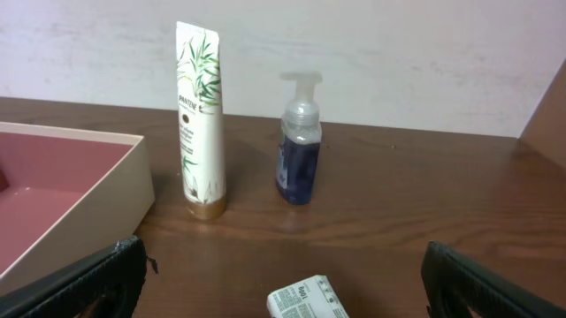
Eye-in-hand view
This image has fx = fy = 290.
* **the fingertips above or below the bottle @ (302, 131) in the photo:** below
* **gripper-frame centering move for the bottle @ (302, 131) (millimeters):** right by 24 and down by 41
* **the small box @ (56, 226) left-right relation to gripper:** left
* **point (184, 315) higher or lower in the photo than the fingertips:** lower
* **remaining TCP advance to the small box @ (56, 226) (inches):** 3.4
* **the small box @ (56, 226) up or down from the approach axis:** down
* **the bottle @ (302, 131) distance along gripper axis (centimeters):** 25.1
